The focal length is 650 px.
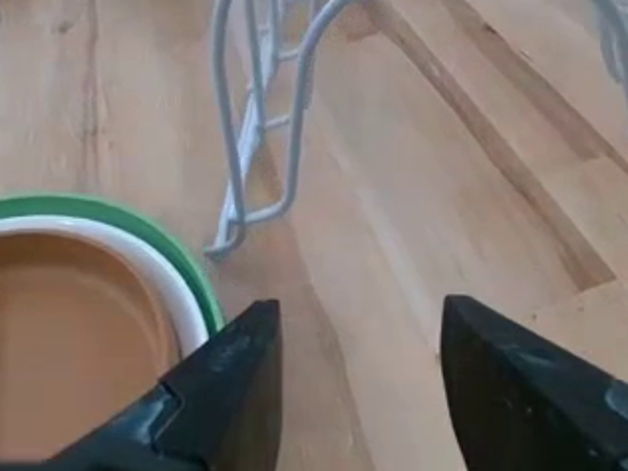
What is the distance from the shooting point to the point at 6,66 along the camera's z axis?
20.41 inches

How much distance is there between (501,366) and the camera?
3.13 inches

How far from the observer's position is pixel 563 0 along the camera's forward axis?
1.375 feet

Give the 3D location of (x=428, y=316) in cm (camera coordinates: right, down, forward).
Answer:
(5.0, 3.5, 28.3)

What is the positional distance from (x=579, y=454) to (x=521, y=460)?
1.3 cm

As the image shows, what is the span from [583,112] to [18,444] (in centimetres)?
31.5

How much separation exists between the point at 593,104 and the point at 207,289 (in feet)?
0.766

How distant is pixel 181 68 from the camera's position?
0.460m

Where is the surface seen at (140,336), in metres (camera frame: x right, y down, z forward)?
(-0.073, 0.042, 0.267)

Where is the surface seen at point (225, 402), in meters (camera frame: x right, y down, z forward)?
(-0.010, 0.018, 0.069)

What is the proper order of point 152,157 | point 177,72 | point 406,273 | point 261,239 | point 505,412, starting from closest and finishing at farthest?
point 505,412 → point 406,273 → point 261,239 → point 152,157 → point 177,72

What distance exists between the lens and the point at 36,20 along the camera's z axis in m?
0.564

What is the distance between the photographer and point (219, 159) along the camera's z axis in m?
0.383

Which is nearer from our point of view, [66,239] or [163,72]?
[66,239]

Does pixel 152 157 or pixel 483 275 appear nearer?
pixel 483 275

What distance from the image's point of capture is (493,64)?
390 mm

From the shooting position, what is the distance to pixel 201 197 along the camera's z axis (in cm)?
36.5

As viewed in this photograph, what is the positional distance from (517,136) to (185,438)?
0.318 metres

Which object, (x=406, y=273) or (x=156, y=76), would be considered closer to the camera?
(x=406, y=273)

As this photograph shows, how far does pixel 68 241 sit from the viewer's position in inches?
11.61

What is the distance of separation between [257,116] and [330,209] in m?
0.083

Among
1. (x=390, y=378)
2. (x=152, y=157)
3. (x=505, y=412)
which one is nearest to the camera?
(x=505, y=412)

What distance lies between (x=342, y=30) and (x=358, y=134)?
0.378 ft
